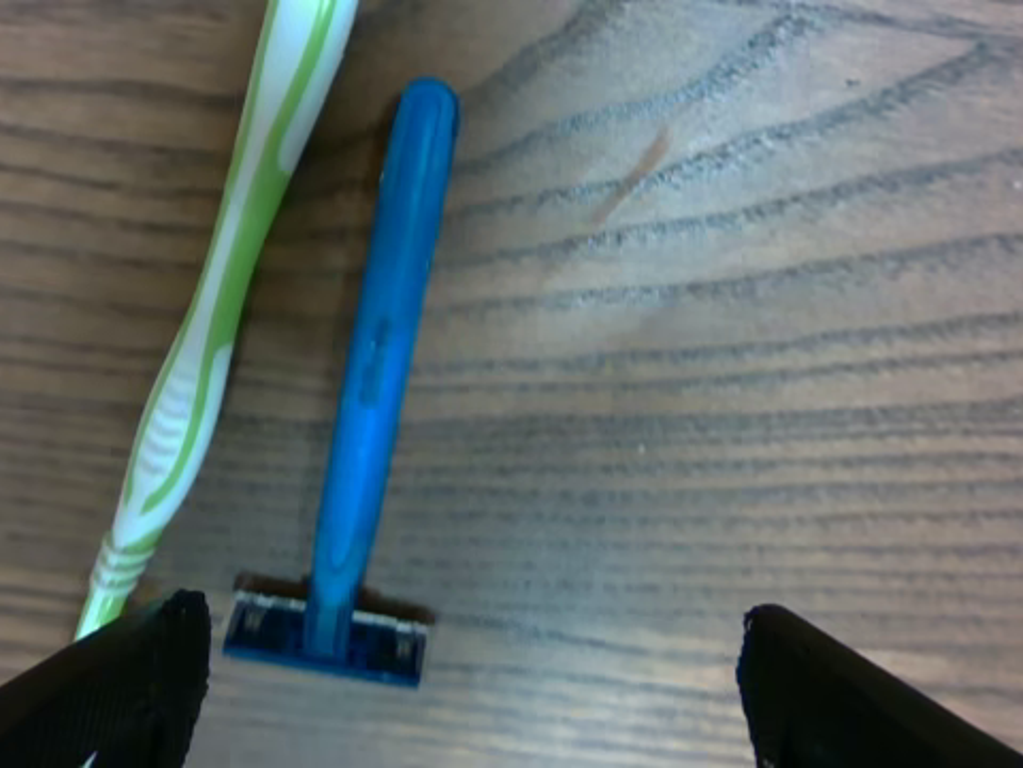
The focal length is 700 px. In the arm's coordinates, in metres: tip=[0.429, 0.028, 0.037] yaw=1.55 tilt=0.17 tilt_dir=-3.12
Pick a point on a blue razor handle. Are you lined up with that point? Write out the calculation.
Blue razor handle: pixel (414, 180)
Spot straight below the gripper: (468, 492)
Offset right in the picture ≈ -0.009 m
Offset up in the picture ≈ 0.060 m
Picture right, in the arm's axes = (cos(yaw), sin(yaw)) = (cos(1.55), sin(1.55)) = (0.021, 1.000)
Picture up, in the arm's axes = (-sin(yaw), cos(yaw)) = (-1.000, 0.021)
Move = offset right × picture right + offset up × picture up = -0.009 × (0.021, 1.000) + 0.060 × (-1.000, 0.021) = (-0.060, -0.008) m
Target = tip + move = (0.429, 0.028) + (-0.060, -0.008) = (0.369, 0.020) m
Distance to move = √((-0.060)² + (-0.008)²) = 0.061 m
Lined up (within 0.02 m)? 0.061 ≥ 0.02, so no
